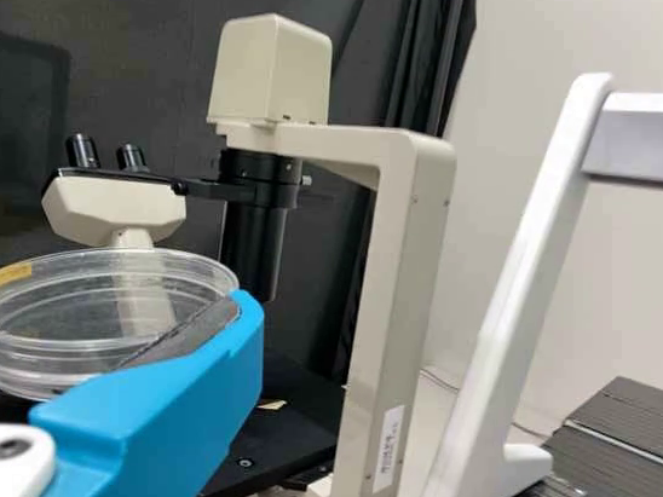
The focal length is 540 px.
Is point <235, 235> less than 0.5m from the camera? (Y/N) Y
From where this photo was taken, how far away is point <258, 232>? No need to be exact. 0.37m.
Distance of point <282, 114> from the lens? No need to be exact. Around 0.35m.
